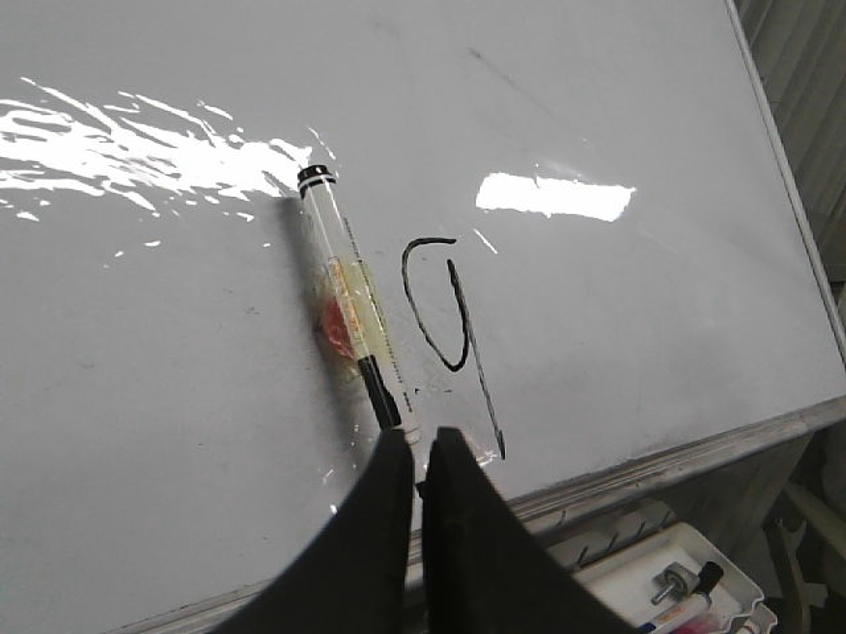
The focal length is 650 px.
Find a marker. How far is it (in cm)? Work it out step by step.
Location: (348, 276)
Endpoints: (334, 312), (376, 299)
Span in pixels = sqrt((376 - 334)^2 + (312 - 299)^2) = 44 px
Real span ≈ 1.7 cm
Distance = focal length * real span / span in pixels = 650 * 1.7 / 44 = 25.1 cm
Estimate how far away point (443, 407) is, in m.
0.287
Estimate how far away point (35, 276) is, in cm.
20.3
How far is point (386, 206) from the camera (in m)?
0.305
